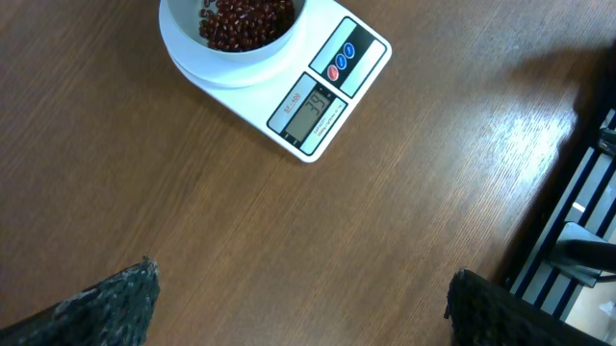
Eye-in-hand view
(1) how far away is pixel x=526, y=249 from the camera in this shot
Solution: That's 30.9 cm.
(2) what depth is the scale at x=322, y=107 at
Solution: Depth: 31.7 cm.
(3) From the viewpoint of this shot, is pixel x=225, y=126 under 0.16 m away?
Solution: no
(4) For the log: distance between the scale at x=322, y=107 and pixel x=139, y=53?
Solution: About 21.1 cm, straight-line.
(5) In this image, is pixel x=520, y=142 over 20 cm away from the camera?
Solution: yes
